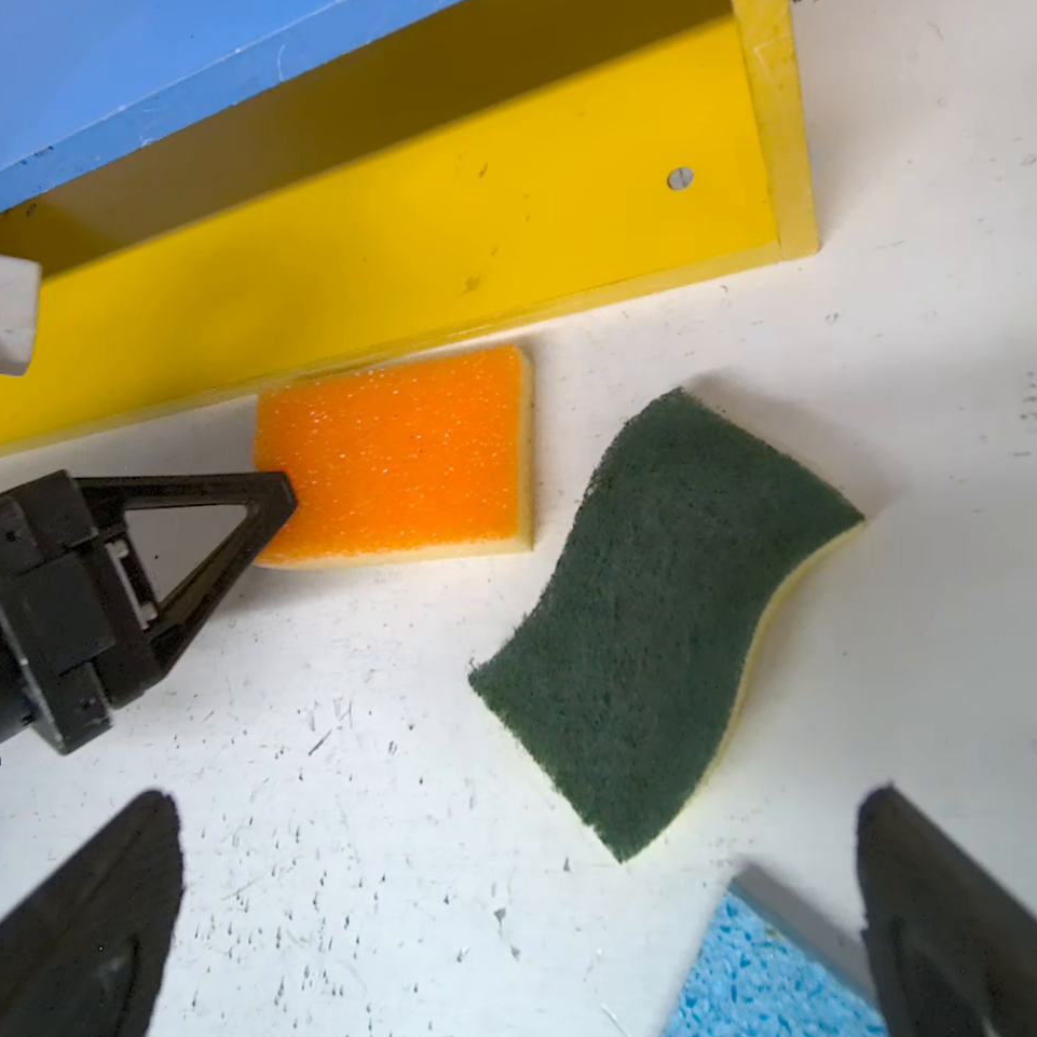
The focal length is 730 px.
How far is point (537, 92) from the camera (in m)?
0.319
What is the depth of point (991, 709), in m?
0.188
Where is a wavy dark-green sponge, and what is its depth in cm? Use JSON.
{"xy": [665, 613], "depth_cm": 21.0}
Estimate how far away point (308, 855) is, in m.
0.254
